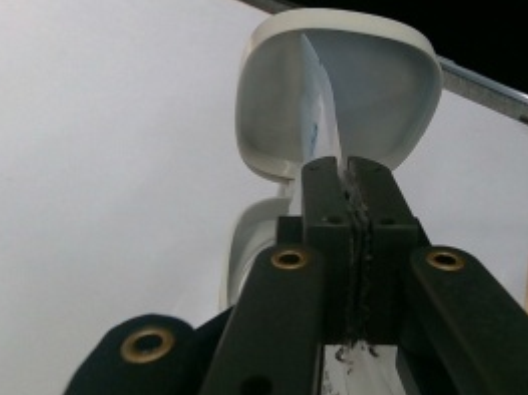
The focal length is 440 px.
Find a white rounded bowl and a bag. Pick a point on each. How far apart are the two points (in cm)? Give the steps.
White rounded bowl: pixel (390, 85), depth ≈ 16.2 cm
Bag: pixel (320, 105), depth ≈ 14.8 cm
Gap across the image ≈ 2.8 cm
Depth gap = 16.2 - 14.8 = 1.4 cm
Distance = sqrt(gap across the image^2 + depth gap^2) = sqrt(2.8^2 + 1.4^2) = 3.1 cm
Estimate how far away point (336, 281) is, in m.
0.088
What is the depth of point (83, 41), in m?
0.366
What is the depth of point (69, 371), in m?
0.230
